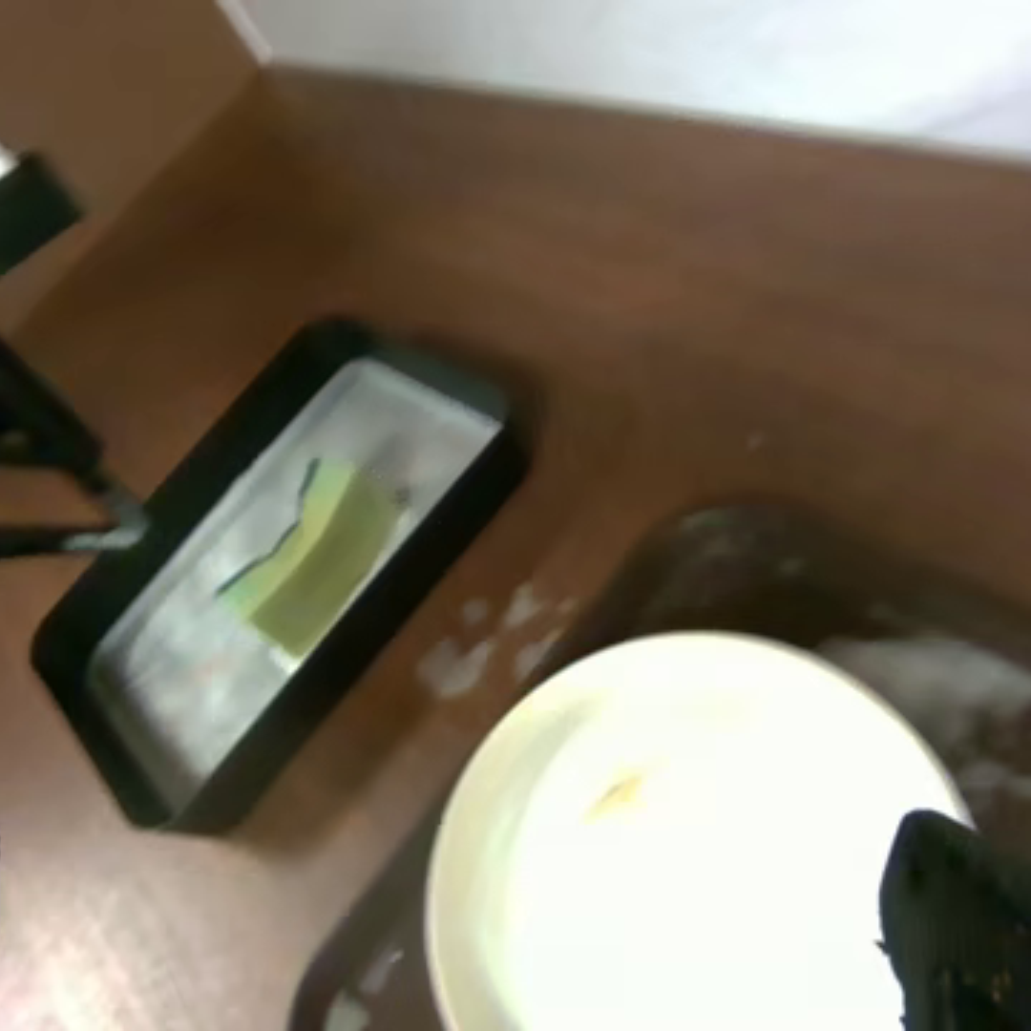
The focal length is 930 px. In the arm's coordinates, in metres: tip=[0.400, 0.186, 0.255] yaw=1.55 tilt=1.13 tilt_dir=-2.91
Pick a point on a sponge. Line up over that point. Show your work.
Sponge: at (290, 591)
Where the gripper would land: below the picture
Offset right in the picture ≈ -0.193 m
Offset up in the picture ≈ 0.207 m
Picture right, in the arm's axes = (cos(yaw), sin(yaw)) = (cos(1.55), sin(1.55)) = (0.021, 1.000)
Picture up, in the arm's axes = (-sin(yaw), cos(yaw)) = (-1.000, 0.021)
Move = offset right * picture right + offset up * picture up = -0.193 * (0.021, 1.000) + 0.207 * (-1.000, 0.021) = (-0.211, -0.189) m
New position = tip + move = (0.400, 0.186) + (-0.211, -0.189) = (0.189, -0.003) m
Length of the move = sqrt((-0.211)^2 + (-0.189)^2) = 0.283 m
Lined up to begin with (within 0.02 m)? 0.283 >= 0.02, so no
